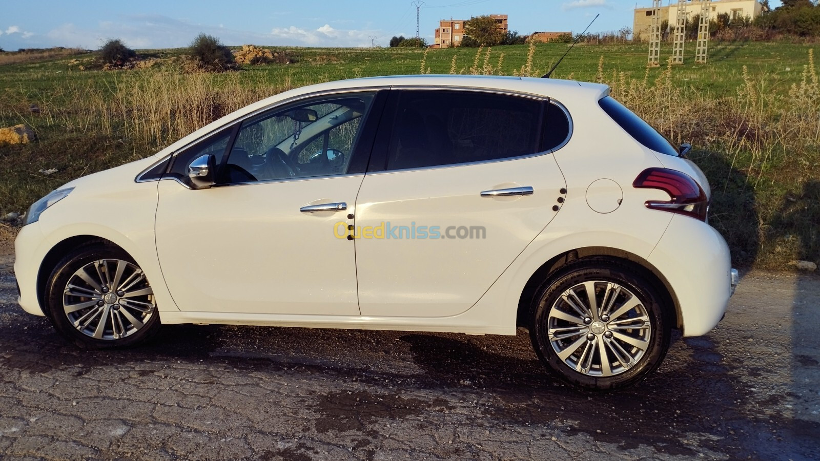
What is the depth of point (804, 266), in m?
6.605
